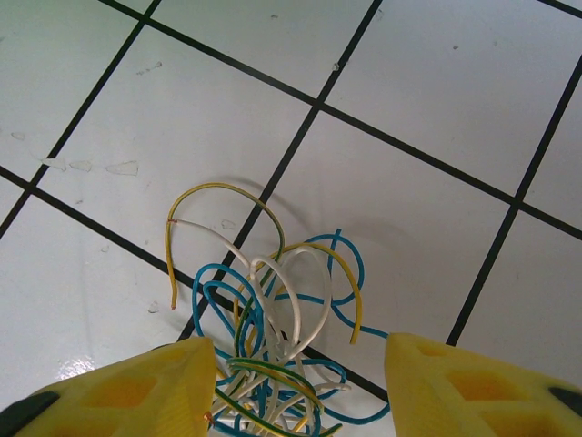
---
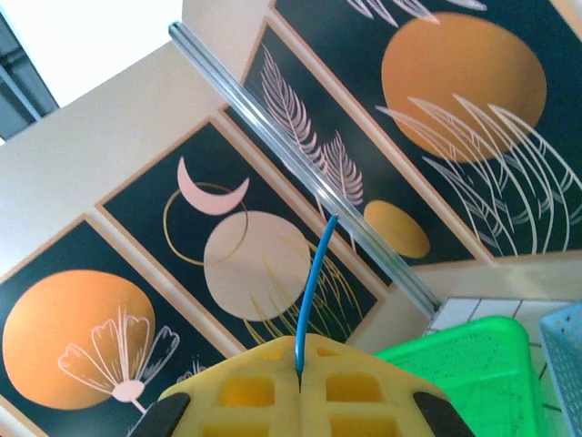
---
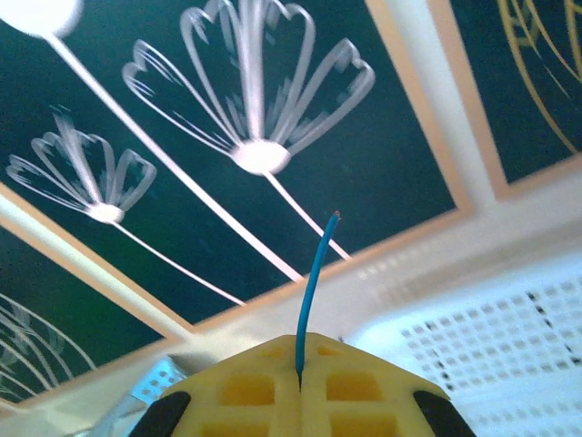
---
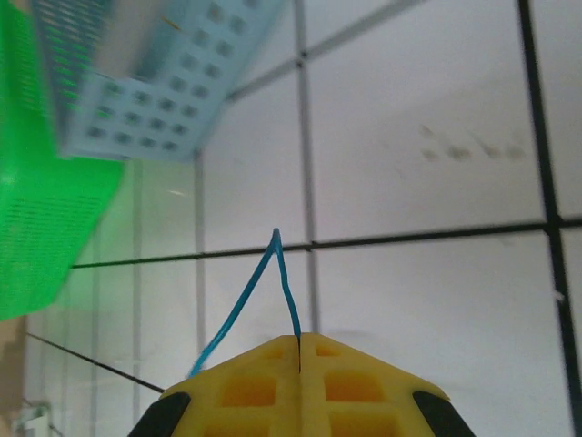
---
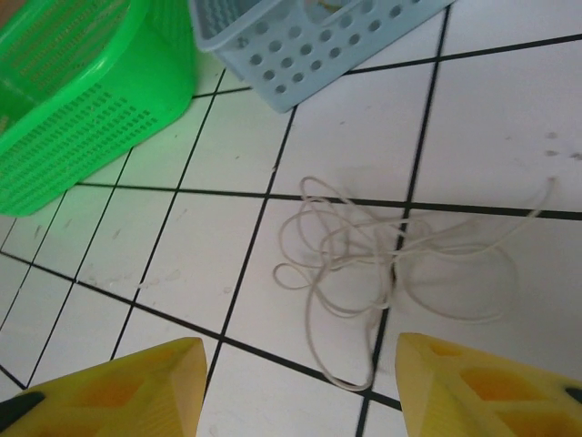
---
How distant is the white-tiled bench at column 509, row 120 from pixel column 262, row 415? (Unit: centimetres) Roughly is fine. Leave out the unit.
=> 21
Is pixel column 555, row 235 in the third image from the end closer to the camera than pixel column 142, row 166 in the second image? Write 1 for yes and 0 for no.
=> 1
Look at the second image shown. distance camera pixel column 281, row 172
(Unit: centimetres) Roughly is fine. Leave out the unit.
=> 89
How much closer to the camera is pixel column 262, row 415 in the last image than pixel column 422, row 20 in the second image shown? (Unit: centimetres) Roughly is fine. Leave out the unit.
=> 26
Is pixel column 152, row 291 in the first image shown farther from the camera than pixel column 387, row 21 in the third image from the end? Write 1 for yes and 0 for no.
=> 0
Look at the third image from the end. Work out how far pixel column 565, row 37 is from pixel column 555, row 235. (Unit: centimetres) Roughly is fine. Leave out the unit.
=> 18
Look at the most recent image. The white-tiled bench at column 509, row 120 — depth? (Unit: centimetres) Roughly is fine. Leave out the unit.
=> 19
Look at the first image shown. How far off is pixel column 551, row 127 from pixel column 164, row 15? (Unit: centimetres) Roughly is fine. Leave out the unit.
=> 19
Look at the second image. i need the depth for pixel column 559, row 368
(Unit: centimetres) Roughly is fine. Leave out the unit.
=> 47
